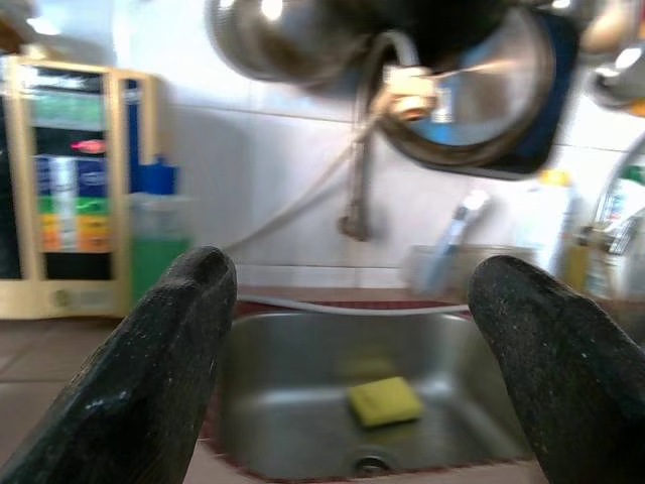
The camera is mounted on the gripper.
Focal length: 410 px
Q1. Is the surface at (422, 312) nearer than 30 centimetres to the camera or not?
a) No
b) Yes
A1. a

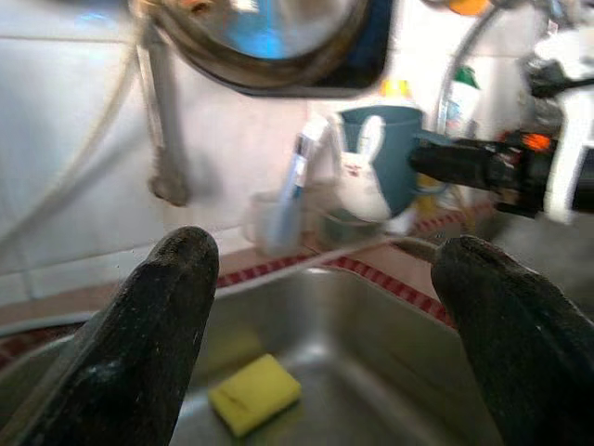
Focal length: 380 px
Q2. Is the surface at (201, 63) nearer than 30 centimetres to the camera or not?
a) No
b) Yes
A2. a

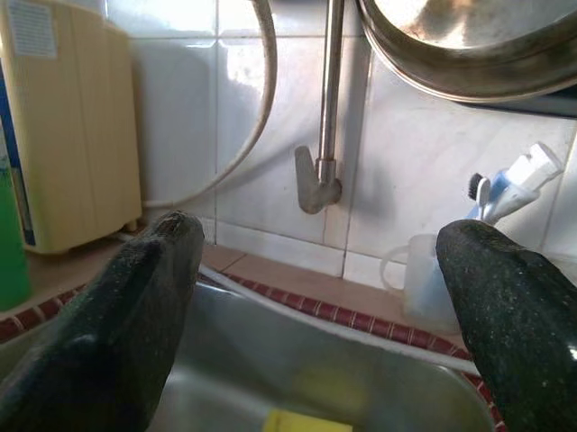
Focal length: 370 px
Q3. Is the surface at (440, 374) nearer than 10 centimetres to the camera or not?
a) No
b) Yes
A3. a

